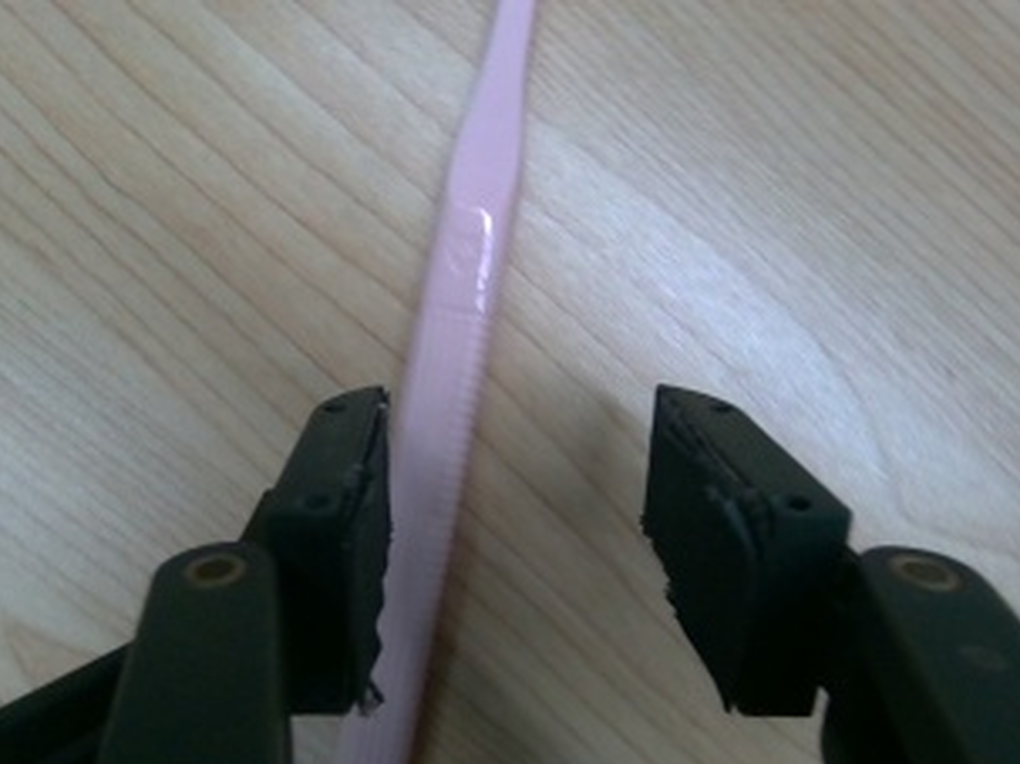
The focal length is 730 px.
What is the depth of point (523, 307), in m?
0.126
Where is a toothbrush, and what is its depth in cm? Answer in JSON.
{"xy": [459, 388], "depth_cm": 12.7}
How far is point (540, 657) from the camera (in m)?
0.128
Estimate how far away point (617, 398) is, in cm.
12.5
